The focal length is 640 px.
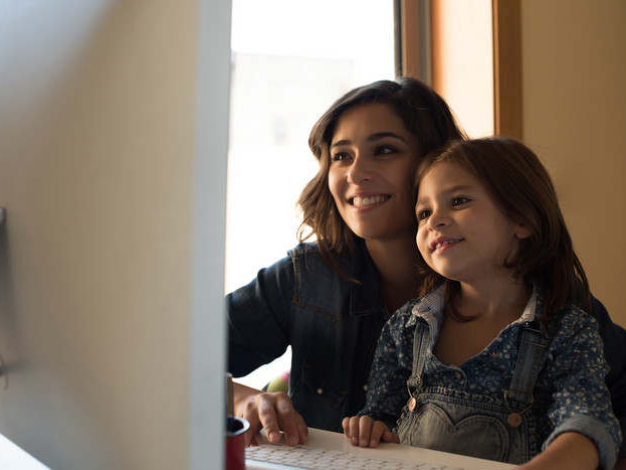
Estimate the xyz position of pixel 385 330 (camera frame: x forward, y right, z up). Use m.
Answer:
(1.18, 0.13, -0.18)

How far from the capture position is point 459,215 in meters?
1.09

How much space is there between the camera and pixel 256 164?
189 centimetres

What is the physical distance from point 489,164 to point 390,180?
226 millimetres

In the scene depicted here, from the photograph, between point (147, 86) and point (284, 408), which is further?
point (284, 408)

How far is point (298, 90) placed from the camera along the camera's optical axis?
194 cm

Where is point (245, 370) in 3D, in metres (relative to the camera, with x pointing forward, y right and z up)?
(1.35, -0.14, -0.29)

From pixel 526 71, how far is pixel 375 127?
3.28ft

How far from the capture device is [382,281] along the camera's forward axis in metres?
1.40

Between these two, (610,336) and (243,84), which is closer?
(610,336)

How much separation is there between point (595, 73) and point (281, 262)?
1.45 metres

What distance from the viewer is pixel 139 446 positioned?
37 centimetres

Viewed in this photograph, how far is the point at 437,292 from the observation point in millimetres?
1172

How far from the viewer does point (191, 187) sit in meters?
0.32

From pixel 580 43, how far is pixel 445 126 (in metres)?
1.05

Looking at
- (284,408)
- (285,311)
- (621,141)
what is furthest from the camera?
(621,141)

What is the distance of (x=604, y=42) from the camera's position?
2.19 meters

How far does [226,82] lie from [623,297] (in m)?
2.29

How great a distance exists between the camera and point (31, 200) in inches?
19.7

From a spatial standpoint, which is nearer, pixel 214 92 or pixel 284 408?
pixel 214 92

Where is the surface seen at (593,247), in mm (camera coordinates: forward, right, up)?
(2241, 984, -42)

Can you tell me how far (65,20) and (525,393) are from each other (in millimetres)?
805

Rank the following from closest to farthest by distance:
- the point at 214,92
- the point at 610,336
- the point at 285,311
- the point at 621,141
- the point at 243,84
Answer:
the point at 214,92, the point at 610,336, the point at 285,311, the point at 243,84, the point at 621,141
